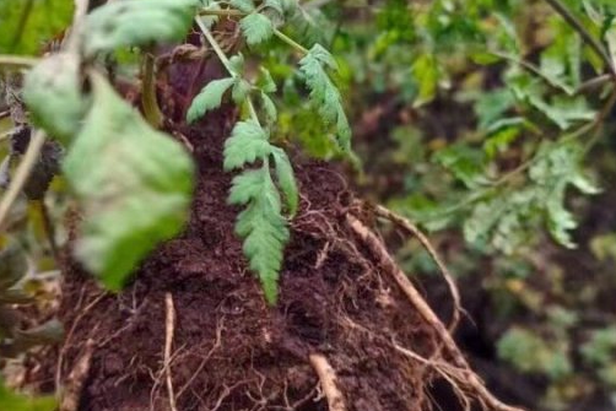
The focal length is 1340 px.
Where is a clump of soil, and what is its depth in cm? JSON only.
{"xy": [254, 345], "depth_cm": 49.3}
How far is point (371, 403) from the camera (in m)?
0.512
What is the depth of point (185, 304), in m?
0.502
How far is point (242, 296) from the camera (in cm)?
49.9
